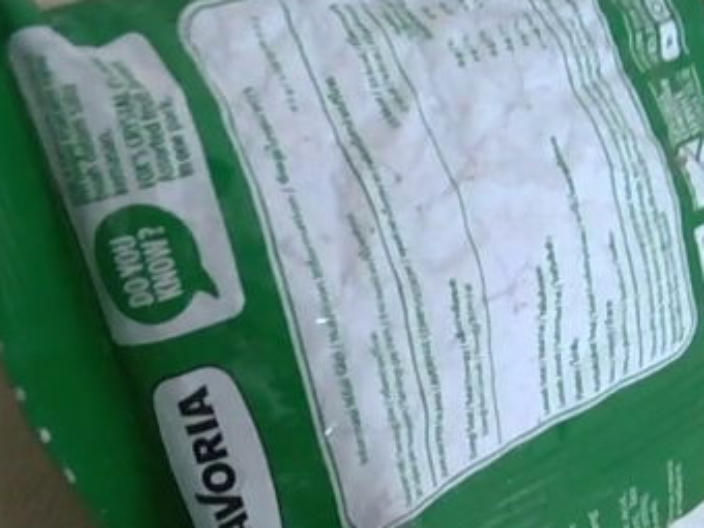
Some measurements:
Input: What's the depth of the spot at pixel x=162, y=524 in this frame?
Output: 7.4 centimeters from the camera.
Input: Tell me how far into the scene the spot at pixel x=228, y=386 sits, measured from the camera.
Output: Looks like 7.2 centimeters.
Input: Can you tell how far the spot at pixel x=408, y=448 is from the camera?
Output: I'd say 8.3 centimeters.
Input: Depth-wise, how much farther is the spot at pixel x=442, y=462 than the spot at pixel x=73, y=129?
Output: I'd say 2.1 centimeters.
